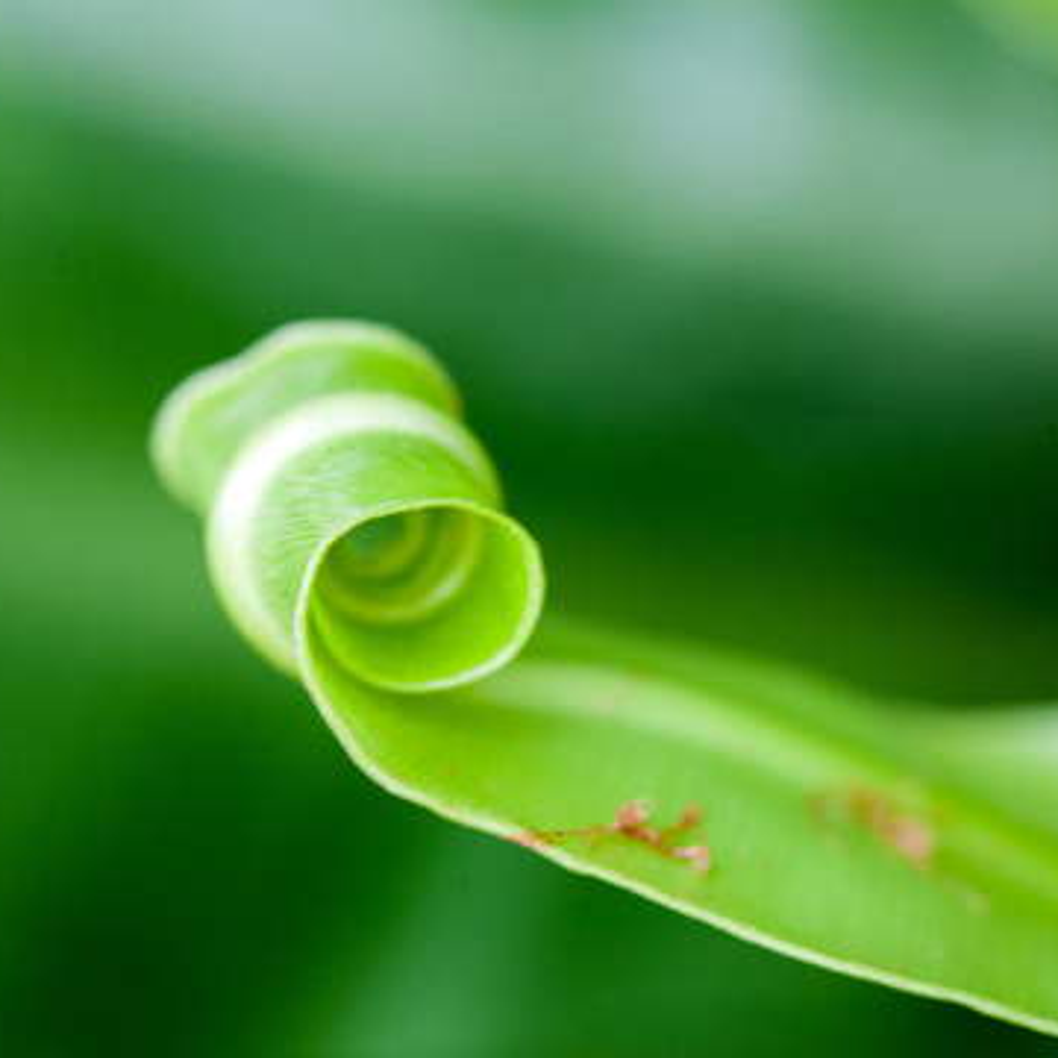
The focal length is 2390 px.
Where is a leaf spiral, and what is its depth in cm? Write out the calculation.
Location: (351, 509)
Endpoints: (221, 365), (492, 668)
Size in the image = sqrt((492 - 221)**2 + (668 - 365)**2) = 407 px
Actual size ~ 3.1 cm
Distance from the camera = focal length * actual size / size in the image = 2390 * 3.1 / 407 = 18.2 cm
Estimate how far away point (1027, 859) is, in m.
0.215
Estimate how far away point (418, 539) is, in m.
0.191
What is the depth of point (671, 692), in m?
0.207
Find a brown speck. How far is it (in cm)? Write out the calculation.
Location: (639, 833)
Endpoints: (506, 836), (703, 841)
Size in the image = sqrt((703 - 506)**2 + (841 - 836)**2) = 197 px
Actual size ~ 1.5 cm
Distance from the camera = focal length * actual size / size in the image = 2390 * 1.5 / 197 = 18.2 cm
